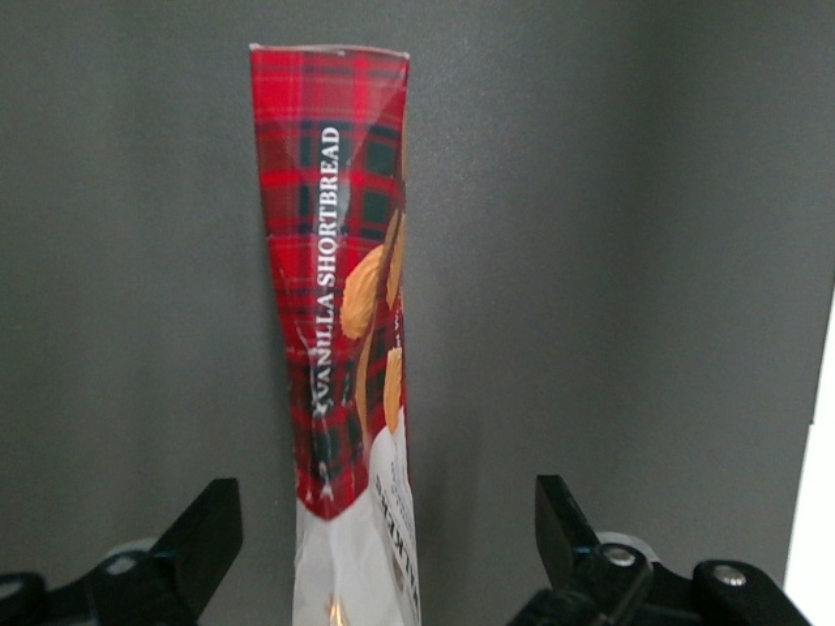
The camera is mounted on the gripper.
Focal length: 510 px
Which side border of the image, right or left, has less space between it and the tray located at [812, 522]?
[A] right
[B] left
A

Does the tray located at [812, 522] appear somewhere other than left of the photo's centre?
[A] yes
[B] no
A

